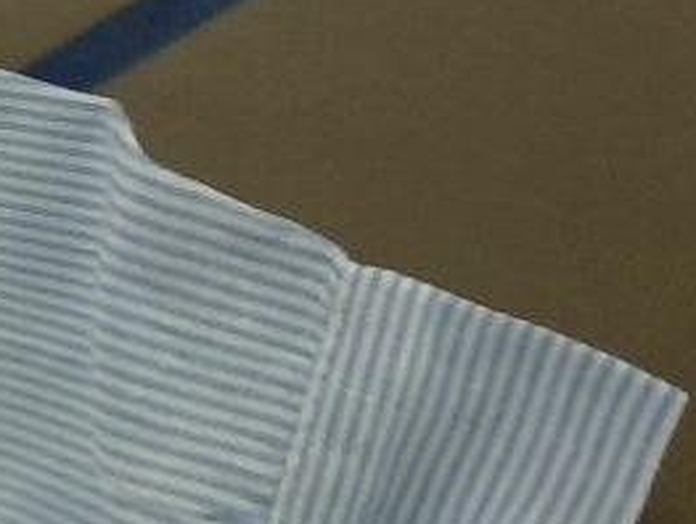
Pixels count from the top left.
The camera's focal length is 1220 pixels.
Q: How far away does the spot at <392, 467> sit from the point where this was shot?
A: 7.3 inches
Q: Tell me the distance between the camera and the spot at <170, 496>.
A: 7.4 inches
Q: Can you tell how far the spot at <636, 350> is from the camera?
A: 7.7 inches
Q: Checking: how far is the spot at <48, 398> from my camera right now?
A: 7.9 inches
